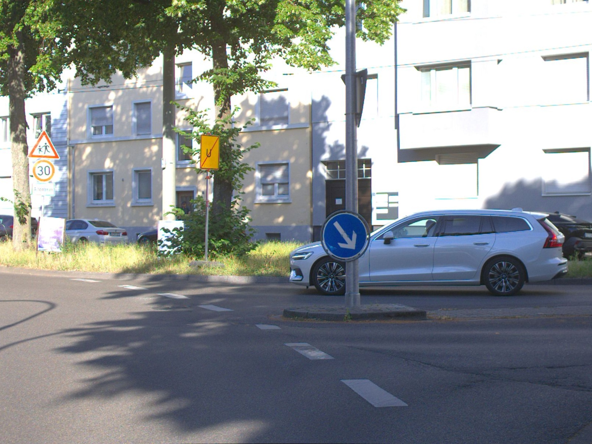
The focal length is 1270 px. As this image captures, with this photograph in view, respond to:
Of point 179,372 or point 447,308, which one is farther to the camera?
point 447,308

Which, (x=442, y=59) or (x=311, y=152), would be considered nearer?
(x=442, y=59)

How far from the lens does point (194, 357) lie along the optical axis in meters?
12.7

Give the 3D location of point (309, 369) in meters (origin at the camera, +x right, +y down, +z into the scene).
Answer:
(0.13, 1.35, 11.75)

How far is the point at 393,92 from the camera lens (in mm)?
46669

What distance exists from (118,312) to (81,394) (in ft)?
28.6

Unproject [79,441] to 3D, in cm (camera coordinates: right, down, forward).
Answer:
(-142, 143, 831)

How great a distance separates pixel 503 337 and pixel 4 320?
7.20 meters

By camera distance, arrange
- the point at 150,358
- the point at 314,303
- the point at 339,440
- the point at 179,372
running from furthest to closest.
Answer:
the point at 314,303
the point at 150,358
the point at 179,372
the point at 339,440

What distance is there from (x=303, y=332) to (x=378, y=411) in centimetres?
577

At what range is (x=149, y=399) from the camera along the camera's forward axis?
9981 millimetres

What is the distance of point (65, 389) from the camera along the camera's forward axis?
415 inches

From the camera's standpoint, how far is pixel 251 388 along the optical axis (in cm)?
1053

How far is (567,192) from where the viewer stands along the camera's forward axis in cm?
4236

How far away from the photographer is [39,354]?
13259 millimetres

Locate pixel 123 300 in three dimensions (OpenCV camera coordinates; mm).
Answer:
(-2883, 1313, 21197)

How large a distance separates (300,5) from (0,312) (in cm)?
1194

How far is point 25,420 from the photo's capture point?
29.8ft

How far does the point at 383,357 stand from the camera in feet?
41.4

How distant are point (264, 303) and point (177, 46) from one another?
11554 millimetres

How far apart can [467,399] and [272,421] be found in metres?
1.70

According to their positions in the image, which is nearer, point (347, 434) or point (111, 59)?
point (347, 434)

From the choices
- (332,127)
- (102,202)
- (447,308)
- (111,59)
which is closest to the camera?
(447,308)
